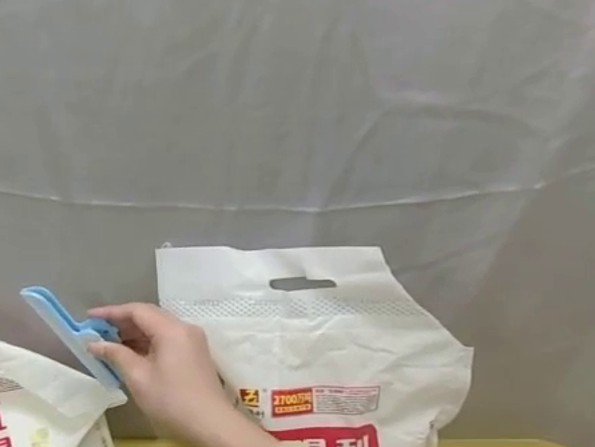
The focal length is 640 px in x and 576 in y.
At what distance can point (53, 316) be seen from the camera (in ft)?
1.591

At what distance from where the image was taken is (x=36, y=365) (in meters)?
0.528

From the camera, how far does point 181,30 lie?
50.4 cm

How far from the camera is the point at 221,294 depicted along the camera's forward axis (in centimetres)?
59.3

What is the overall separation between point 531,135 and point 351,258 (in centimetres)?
19.0

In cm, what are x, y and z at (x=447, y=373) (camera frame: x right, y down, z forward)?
(12.9, 14.6, 59.8)

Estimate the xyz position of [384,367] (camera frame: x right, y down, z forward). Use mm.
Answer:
(75, 142, 592)

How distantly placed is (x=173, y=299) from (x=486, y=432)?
48.6cm

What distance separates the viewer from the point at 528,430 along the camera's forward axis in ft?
2.794

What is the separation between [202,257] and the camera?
599mm

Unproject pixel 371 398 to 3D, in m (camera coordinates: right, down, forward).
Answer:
(0.066, 0.173, 0.592)

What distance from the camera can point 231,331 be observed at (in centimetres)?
59.2

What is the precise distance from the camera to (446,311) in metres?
0.733

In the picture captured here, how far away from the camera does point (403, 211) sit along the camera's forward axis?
646 mm
